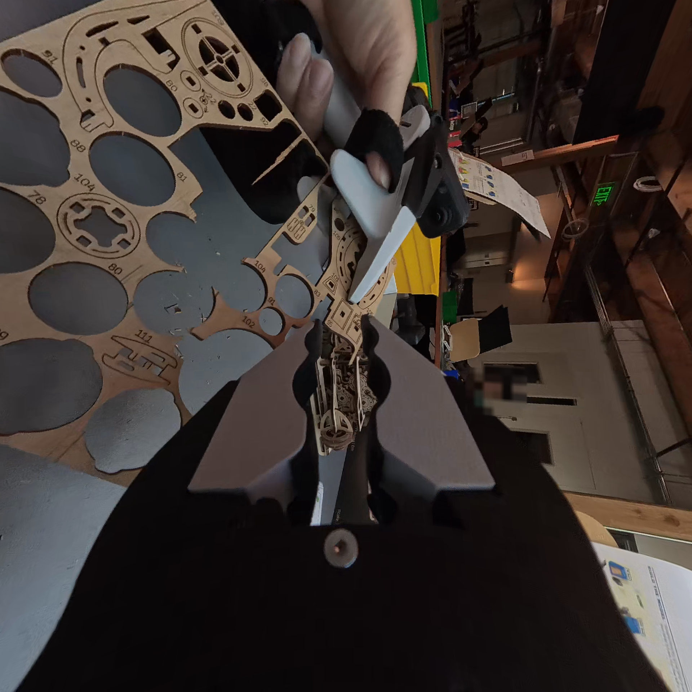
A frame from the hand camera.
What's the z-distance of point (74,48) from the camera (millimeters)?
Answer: roughly 87 millimeters
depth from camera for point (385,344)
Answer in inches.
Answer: roughly 4.4 inches
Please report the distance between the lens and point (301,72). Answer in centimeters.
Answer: roughly 15.4 centimeters
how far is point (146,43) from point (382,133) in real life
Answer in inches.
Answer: roughly 4.1 inches
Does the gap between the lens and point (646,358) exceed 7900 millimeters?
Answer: no
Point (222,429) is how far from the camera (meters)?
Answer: roughly 0.077 meters
